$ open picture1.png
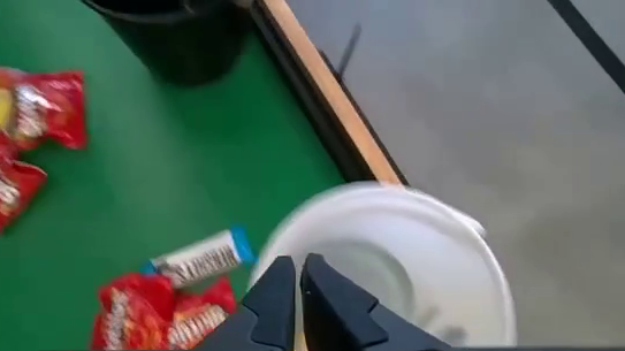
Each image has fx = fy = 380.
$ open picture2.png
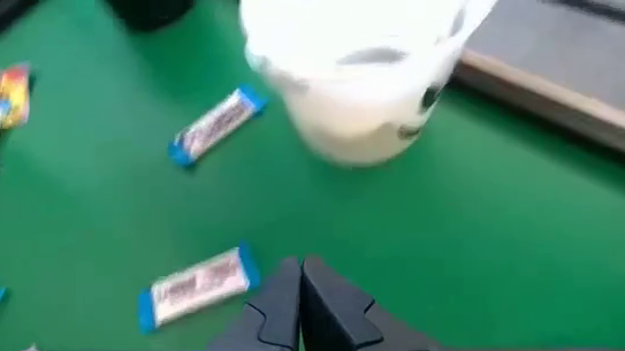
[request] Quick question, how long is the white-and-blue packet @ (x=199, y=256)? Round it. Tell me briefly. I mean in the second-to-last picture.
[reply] Approximately 3 inches.
